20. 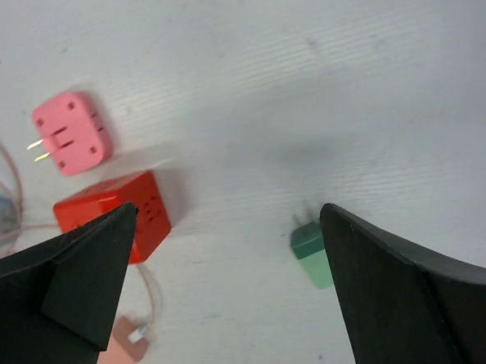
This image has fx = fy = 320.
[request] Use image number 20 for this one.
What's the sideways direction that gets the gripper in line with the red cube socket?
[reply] left
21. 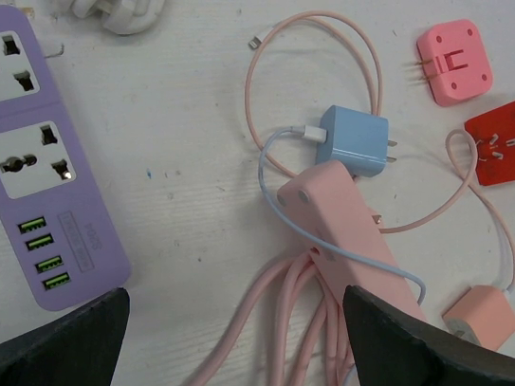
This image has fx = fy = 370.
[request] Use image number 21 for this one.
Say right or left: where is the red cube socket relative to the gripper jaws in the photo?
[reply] right
